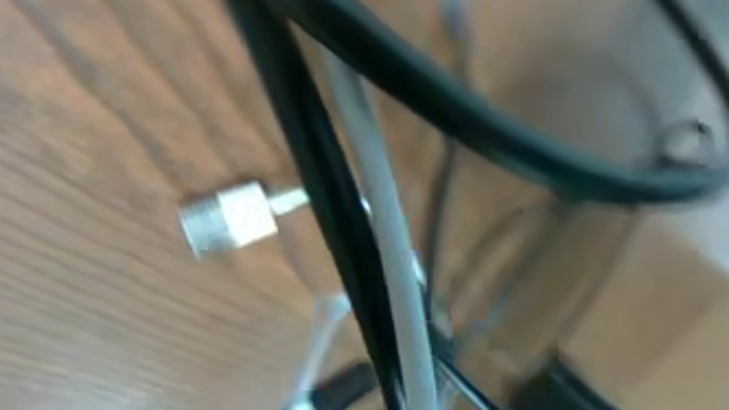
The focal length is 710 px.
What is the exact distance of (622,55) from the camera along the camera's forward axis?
12.90 inches

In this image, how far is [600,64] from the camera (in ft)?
1.044

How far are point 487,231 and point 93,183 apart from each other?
209 millimetres

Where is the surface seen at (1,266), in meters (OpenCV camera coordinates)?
(-0.090, 0.015, 0.184)

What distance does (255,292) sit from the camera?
258 mm

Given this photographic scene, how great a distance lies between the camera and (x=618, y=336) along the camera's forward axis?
68.9 cm

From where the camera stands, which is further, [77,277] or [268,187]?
[268,187]

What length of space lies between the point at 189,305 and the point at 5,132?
0.093 metres

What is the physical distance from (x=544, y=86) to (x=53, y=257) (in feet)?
0.659

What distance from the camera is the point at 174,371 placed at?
0.257 m

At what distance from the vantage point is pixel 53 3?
0.152 meters

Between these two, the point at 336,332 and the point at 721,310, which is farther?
the point at 721,310

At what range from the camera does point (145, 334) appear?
234mm

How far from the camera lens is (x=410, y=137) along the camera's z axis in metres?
0.261

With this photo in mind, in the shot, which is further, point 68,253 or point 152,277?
point 152,277

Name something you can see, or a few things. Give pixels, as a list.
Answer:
- white cable (390, 246)

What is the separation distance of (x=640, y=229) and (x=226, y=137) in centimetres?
39.9

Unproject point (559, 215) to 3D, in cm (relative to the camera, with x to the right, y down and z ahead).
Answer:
(11.2, 0.6, 39.9)
